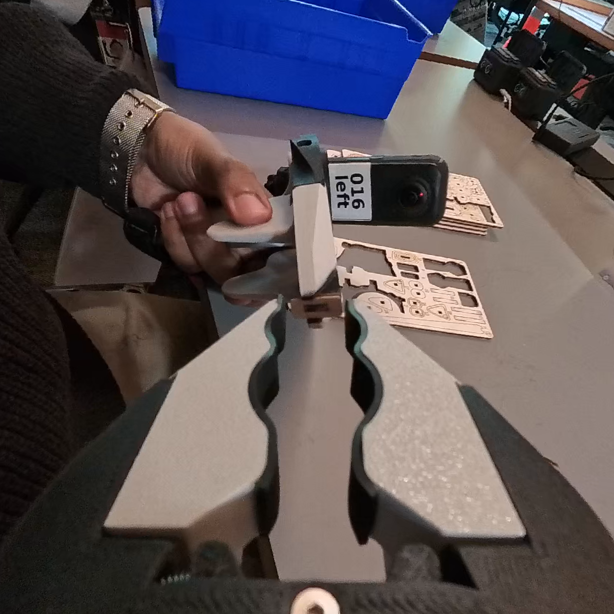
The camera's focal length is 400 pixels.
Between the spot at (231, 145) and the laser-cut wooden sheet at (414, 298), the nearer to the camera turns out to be the laser-cut wooden sheet at (414, 298).
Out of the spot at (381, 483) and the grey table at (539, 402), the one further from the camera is the grey table at (539, 402).
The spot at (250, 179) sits 8.3 inches from the camera.
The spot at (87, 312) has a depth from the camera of 13.9 inches.
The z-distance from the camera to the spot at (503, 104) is 29.0 inches.
